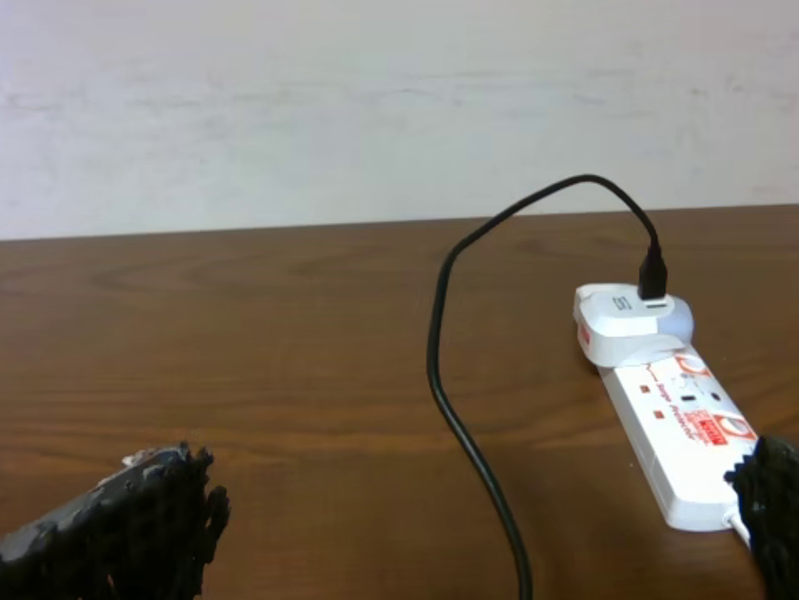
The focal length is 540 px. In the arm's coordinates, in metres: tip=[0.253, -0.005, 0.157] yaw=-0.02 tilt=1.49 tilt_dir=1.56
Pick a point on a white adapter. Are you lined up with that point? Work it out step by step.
White adapter: at (633, 317)
Where the gripper would land, going straight down: below the picture
Gap right in the picture ≈ 0.102 m
Gap up in the picture ≈ 0.226 m
Picture right, in the arm's axes = (cos(yaw), sin(yaw)) = (cos(-0.02), sin(-0.02)) = (1.000, -0.020)
Picture up, in the arm's axes = (-sin(yaw), cos(yaw)) = (0.020, 1.000)
Move = gap right × picture right + gap up × picture up = 0.102 × (1.000, -0.020) + 0.226 × (0.020, 1.000) = (0.107, 0.224) m
Goal = tip + move = (0.253, -0.005) + (0.107, 0.224) = (0.360, 0.219) m
Length of the move = √(0.107² + 0.224²) = 0.248 m
Lined up (within 0.02 m)? 0.248 ≥ 0.02, so no
